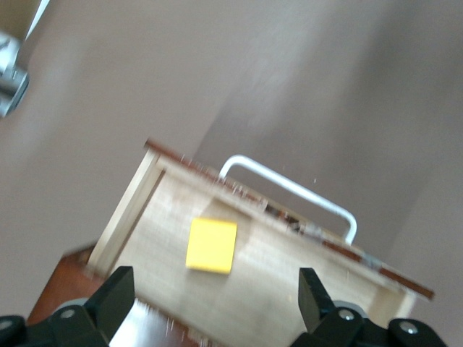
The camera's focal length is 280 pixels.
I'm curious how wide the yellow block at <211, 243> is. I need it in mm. approximately 49 mm
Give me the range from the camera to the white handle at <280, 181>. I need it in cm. approximately 46.4 cm
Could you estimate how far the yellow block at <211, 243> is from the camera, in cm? approximately 29.9 cm
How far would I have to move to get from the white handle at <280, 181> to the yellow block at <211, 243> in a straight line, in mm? approximately 204 mm
